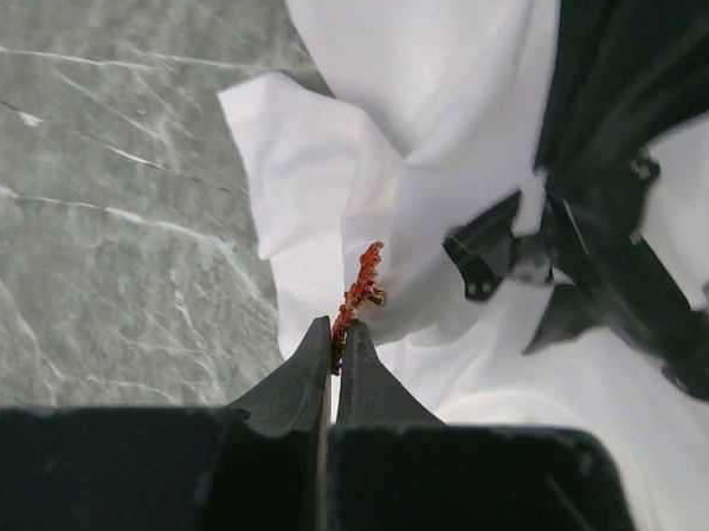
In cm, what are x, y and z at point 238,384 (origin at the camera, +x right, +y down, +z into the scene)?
(-8.0, 8.3, 31.9)

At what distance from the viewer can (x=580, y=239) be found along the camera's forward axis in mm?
144

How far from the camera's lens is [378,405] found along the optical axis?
0.082 meters

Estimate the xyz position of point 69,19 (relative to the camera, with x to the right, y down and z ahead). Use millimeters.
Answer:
(-191, -165, 315)

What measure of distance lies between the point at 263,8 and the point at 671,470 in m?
0.352

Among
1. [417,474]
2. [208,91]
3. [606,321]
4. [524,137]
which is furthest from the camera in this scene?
[208,91]

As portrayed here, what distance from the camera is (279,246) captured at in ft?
0.968

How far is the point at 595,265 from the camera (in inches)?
5.88

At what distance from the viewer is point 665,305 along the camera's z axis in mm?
151

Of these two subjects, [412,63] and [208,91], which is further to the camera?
[208,91]

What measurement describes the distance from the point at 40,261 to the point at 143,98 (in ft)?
0.496

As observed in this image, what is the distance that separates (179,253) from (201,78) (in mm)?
115

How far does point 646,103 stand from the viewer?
9.7cm

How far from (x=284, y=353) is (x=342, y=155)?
0.431 ft

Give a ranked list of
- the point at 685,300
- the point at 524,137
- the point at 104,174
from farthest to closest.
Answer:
the point at 104,174 → the point at 524,137 → the point at 685,300

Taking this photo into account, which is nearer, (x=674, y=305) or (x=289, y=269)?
(x=674, y=305)

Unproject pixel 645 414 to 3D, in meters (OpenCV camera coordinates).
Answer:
(0.158, 0.081, 0.244)

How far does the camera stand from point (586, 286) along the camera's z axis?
0.166 metres

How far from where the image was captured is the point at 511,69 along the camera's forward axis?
0.785 ft

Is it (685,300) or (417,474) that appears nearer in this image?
(417,474)

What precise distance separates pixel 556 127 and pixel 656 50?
3.3 cm

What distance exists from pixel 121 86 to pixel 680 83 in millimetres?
322

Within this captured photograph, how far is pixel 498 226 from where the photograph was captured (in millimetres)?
135
